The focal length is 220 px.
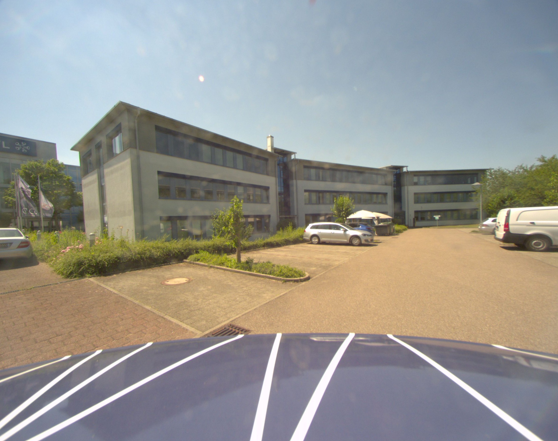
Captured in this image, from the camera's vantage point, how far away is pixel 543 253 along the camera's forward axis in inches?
344

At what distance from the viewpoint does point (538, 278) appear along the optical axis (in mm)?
5704

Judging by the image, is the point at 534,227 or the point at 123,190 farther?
the point at 123,190

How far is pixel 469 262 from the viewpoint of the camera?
306 inches

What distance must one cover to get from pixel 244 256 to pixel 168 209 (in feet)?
28.1

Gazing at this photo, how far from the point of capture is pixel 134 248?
878 centimetres

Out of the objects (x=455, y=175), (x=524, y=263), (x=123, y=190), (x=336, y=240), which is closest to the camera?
(x=524, y=263)

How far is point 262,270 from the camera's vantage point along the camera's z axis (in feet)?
20.8

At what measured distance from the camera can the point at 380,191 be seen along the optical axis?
35.7 meters

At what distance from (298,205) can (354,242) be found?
1562cm

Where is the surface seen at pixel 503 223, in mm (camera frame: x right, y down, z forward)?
(10175, 149, 9752)

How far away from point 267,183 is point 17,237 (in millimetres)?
19046

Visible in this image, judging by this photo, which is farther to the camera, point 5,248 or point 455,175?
point 455,175

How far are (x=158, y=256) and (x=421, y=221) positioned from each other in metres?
42.9

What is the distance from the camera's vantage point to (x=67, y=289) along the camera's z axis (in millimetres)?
5388

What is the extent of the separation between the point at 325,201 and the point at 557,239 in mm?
22609

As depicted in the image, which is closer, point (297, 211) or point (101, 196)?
point (101, 196)

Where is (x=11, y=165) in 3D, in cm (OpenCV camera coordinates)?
(-4060, -833, 3296)

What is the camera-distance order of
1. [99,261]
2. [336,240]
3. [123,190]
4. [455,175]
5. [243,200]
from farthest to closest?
1. [455,175]
2. [243,200]
3. [123,190]
4. [336,240]
5. [99,261]

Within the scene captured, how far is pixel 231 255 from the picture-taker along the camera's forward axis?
1045 cm

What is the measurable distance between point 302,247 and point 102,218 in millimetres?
17635

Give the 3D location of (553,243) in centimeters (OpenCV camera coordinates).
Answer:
(1101, 94, 858)

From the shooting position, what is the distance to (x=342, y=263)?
8.57 metres
